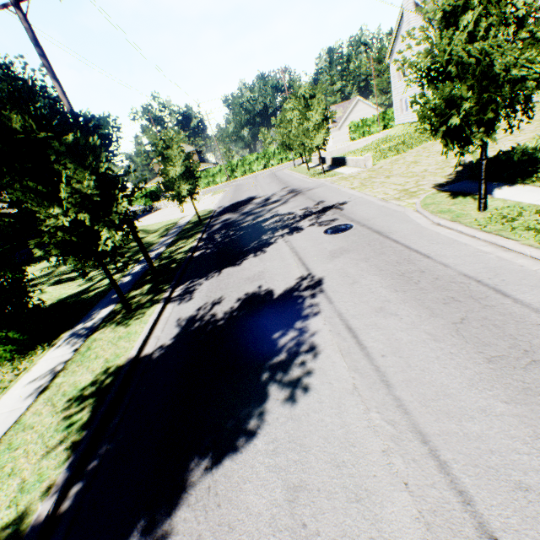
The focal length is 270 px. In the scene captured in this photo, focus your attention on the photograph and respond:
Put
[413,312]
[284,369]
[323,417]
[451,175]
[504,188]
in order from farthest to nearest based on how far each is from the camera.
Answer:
[451,175] → [504,188] → [413,312] → [284,369] → [323,417]

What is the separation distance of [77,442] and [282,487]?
11.8ft

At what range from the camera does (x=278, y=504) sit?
294cm

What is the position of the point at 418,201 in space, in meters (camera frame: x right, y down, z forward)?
(5.59, -2.58, 10.13)

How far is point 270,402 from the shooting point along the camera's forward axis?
13.6 feet

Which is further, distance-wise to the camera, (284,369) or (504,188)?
(504,188)

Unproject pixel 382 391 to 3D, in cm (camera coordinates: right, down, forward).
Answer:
(158, 170, 379)

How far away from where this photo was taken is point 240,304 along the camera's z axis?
7.23m

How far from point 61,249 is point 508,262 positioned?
34.5 feet

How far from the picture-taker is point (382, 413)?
138 inches

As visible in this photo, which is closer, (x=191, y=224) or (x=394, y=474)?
(x=394, y=474)

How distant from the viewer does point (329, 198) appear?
15109 millimetres

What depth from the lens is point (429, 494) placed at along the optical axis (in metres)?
2.66

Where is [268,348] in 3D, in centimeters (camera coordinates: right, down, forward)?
(-2, 153, 531)

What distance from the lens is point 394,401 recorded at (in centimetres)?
361

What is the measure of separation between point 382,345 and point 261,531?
9.85 ft

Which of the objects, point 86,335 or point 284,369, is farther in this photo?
point 86,335

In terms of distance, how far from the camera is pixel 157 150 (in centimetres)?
1677

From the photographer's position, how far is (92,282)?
13609 mm

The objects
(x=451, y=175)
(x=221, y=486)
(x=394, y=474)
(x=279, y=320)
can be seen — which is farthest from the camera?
(x=451, y=175)

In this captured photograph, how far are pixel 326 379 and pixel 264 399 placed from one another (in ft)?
3.38

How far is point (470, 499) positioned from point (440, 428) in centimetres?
69

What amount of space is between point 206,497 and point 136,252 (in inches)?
652
